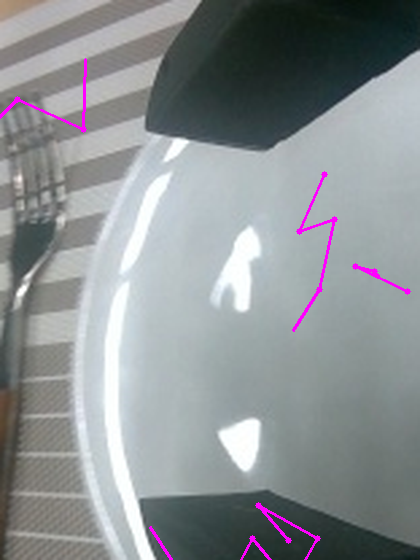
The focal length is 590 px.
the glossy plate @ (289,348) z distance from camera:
15.9 centimetres
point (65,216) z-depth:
21.4 centimetres
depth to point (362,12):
8.1 centimetres
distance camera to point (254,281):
16.9 centimetres
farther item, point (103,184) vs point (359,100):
Point (103,184)
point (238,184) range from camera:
18.0 centimetres
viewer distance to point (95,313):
17.1 centimetres
